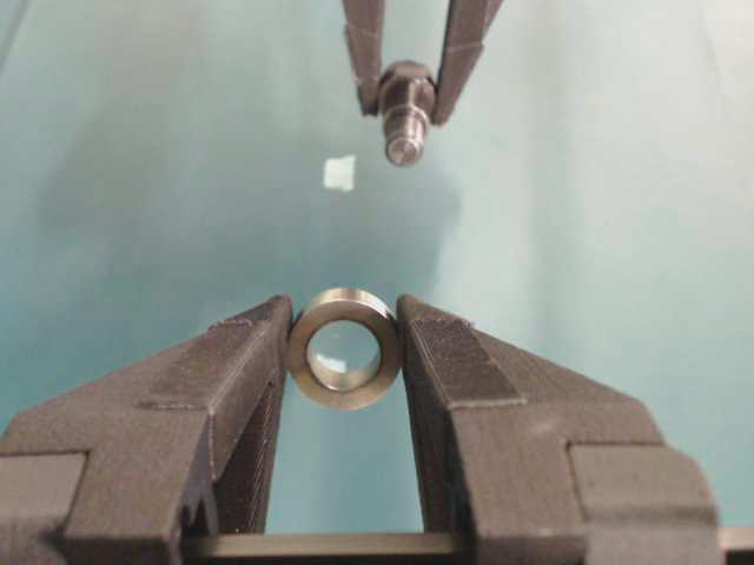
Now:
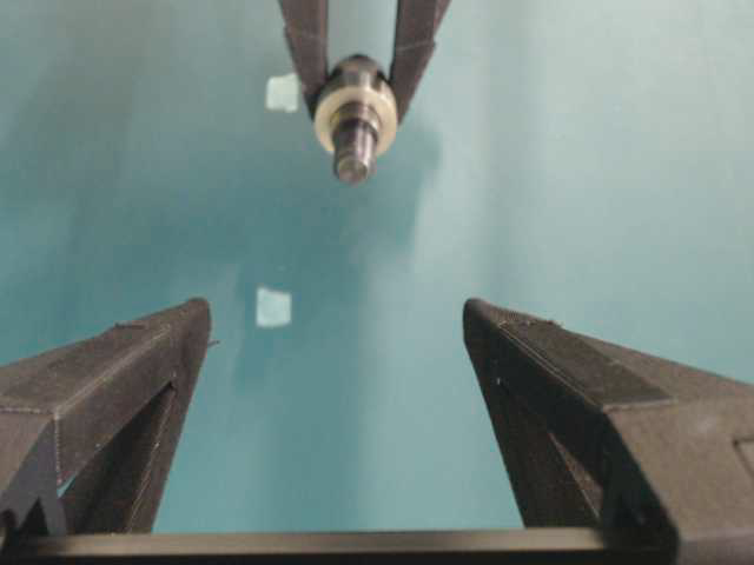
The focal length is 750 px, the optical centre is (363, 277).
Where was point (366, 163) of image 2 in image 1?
[416, 144]
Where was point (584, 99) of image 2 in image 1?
[607, 143]
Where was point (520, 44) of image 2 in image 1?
[546, 91]
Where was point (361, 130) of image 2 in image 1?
[412, 117]
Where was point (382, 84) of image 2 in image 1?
[430, 85]
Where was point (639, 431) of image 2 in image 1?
on the gripper
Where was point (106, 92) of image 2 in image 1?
[155, 110]
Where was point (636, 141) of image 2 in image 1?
[658, 183]
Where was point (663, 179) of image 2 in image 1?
[685, 218]
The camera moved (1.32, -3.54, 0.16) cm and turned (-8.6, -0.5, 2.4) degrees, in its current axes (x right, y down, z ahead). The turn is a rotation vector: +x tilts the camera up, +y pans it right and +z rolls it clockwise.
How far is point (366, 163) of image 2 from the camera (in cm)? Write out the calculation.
Match in image 1: (416, 144)
Lens distortion: small
With the camera's turn undone = (416, 144) rotated by (8.6, 0.5, -2.4) degrees = (417, 21)
Shift in y = 21 - 163 = -142 px
Pixels from centre = 21 - 277 = -256 px
Depth = (focal length × move down - pixels from centre × move ahead) / shift = (750 × (-3.54) - (-256) × 0.16) / (-142) = (-2655 - (-40.96)) / (-142) = -2614.04 / (-142) = 18.4 cm
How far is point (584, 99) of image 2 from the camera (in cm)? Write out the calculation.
Match in image 1: (607, 143)
Lens distortion: small
With the camera's turn undone = (607, 143) rotated by (8.6, 0.5, -2.4) degrees = (616, 11)
Shift in y = 11 - 99 = -88 px
Pixels from centre = 11 - 277 = -266 px
Depth = (focal length × move down - pixels from centre × move ahead) / shift = (750 × (-3.54) - (-266) × 0.16) / (-88) = (-2655 - (-42.56)) / (-88) = -2612.44 / (-88) = 29.7 cm
